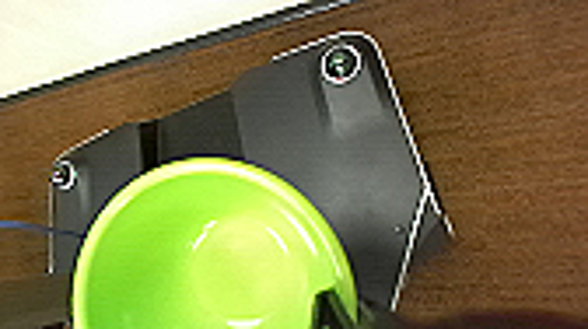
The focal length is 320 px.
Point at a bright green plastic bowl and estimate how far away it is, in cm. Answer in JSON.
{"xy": [211, 253], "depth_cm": 18.8}
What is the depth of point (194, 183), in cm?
16.6
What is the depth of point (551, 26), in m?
0.545
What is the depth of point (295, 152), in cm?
43.7
